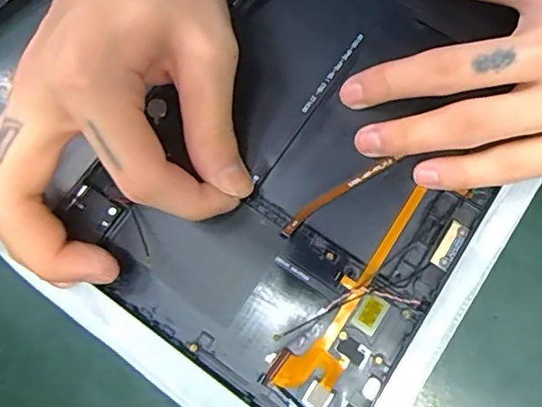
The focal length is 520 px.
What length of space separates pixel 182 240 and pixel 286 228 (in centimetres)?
4.4

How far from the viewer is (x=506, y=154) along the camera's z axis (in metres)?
0.194

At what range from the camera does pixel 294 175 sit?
0.230m

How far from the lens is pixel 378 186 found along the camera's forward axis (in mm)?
223

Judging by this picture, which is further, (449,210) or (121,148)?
(449,210)

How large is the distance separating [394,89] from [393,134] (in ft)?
0.064

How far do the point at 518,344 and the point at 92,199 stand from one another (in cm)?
19.0

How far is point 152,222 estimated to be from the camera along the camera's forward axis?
238 mm

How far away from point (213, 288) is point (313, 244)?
0.145ft

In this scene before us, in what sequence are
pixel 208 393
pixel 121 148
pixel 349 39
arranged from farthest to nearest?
pixel 349 39
pixel 208 393
pixel 121 148

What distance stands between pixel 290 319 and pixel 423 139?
90 millimetres

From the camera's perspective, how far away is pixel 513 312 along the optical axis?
0.207 meters

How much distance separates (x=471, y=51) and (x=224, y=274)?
13.5cm

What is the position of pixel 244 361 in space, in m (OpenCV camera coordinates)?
(-0.009, 0.062, 0.218)

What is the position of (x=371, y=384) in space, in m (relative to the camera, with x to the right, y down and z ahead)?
(0.039, 0.069, 0.204)

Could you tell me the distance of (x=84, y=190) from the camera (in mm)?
242

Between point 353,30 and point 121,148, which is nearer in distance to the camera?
point 121,148

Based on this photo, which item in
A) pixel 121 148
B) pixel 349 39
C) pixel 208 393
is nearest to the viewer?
pixel 121 148

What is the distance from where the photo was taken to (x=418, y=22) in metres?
0.233

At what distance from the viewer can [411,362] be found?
20.9 centimetres

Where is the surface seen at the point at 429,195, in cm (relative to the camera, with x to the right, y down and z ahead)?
(6.8, -0.3, 21.7)

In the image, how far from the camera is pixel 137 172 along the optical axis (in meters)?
0.196
